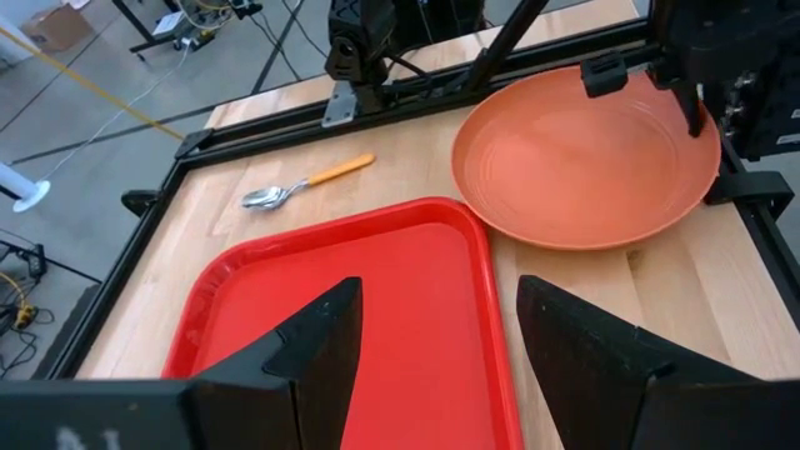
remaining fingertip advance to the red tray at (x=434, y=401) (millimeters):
167
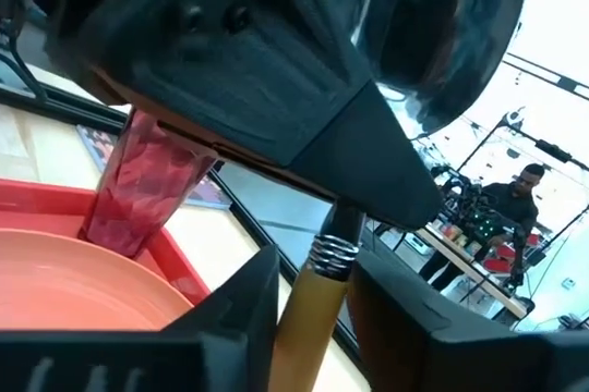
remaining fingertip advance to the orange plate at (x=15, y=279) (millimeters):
98
